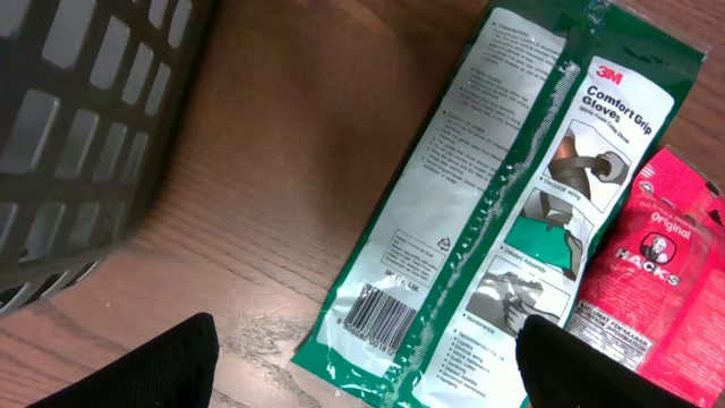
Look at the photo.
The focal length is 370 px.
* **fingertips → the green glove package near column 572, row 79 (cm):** 21.6
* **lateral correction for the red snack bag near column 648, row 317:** right
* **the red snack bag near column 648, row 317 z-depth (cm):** 21.0
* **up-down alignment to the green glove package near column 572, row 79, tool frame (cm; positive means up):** 4.2
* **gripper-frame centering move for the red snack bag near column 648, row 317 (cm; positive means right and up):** [16.4, -7.9]
